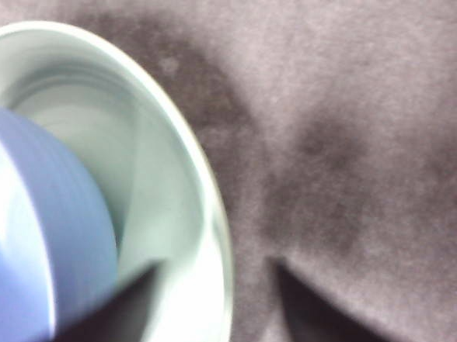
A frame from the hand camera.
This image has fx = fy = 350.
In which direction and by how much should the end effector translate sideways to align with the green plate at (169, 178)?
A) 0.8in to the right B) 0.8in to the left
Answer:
B)
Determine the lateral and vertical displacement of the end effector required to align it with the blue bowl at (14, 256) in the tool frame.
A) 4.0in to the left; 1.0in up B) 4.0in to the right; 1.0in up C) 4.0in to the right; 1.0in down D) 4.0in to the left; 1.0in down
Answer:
D)
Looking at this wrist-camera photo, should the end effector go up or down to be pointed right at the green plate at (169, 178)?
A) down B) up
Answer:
B)
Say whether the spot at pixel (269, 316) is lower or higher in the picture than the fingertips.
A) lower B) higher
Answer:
A)
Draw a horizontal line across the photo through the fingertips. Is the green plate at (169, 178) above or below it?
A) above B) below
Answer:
A)
